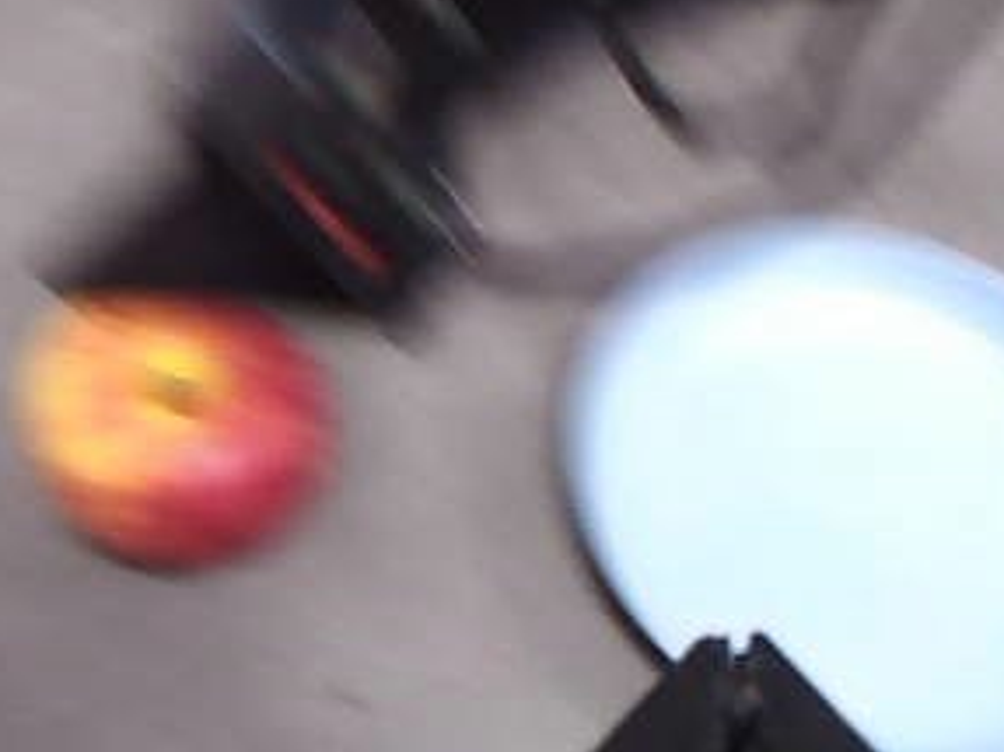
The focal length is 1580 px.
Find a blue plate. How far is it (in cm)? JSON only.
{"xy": [858, 452], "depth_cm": 50.6}
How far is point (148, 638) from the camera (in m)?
0.425
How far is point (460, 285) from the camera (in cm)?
52.1
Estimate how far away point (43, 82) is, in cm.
53.5
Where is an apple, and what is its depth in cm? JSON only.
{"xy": [173, 414], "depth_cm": 40.1}
